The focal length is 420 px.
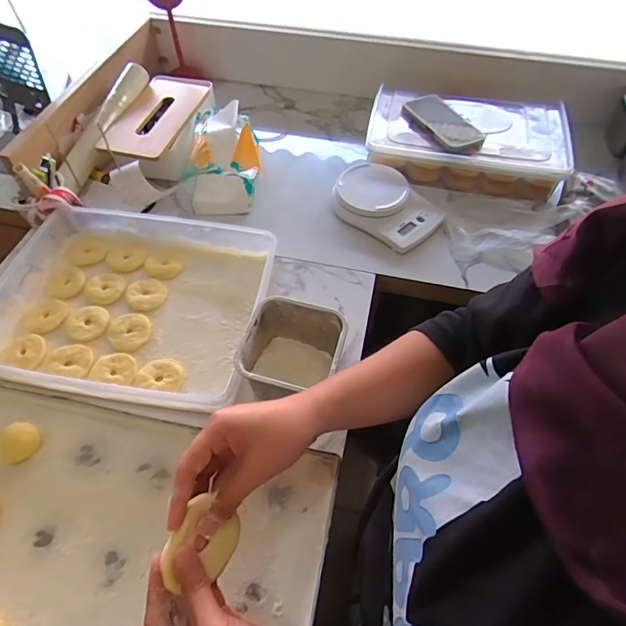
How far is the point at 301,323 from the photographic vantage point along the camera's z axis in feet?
1.85

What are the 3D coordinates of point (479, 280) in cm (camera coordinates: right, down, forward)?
(26.0, -5.1, 66.0)

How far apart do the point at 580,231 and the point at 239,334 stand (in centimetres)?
45.6

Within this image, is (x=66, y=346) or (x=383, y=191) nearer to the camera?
(x=66, y=346)

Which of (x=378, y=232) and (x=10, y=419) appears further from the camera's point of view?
(x=378, y=232)

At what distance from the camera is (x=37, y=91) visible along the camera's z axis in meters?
0.77

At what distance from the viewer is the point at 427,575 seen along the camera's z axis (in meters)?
0.23

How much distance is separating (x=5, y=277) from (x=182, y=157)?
0.35 metres

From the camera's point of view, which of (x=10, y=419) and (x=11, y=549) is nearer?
(x=11, y=549)

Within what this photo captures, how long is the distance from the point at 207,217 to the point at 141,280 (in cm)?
17.3

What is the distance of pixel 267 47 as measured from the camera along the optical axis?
0.94m

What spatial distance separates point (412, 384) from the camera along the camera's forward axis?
1.229ft

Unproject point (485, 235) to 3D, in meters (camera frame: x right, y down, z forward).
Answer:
(0.280, -0.126, 0.687)

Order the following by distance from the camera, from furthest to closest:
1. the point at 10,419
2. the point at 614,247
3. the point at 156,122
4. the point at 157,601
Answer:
1. the point at 156,122
2. the point at 10,419
3. the point at 157,601
4. the point at 614,247

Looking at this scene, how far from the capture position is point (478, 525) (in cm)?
22.2

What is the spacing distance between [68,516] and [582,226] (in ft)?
1.86

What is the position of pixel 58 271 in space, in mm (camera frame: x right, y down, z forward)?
(-397, -64, 658)

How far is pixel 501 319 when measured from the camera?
31.2 cm

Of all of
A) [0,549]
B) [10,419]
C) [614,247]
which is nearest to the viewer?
[614,247]

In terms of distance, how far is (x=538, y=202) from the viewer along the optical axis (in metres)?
0.73

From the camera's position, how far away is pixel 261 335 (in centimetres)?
58.8

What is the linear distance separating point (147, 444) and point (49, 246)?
36.3 centimetres

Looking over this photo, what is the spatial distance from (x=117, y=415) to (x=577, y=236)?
525mm
